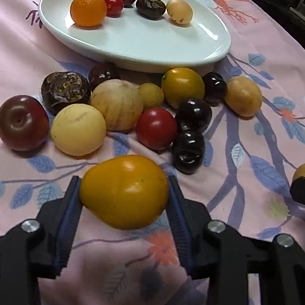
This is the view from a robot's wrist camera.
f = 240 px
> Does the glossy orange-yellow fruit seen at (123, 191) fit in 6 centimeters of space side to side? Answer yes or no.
Yes.
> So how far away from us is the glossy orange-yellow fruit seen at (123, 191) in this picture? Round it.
10 centimeters.
